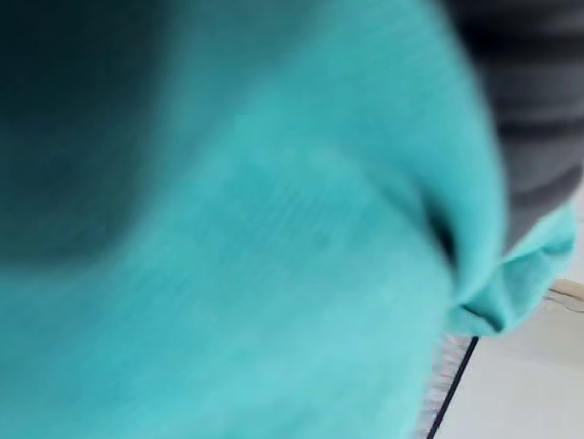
- the spot at pixel (147, 297) depth from viewpoint: 4.7 centimetres.
- the spot at pixel (412, 344) depth from viewpoint: 6.2 centimetres.
- the spot at pixel (262, 53) depth from viewpoint: 4.7 centimetres.
- the spot at pixel (522, 138) depth from viewpoint: 5.8 centimetres.
- the spot at pixel (566, 200) depth from viewpoint: 6.8 centimetres.
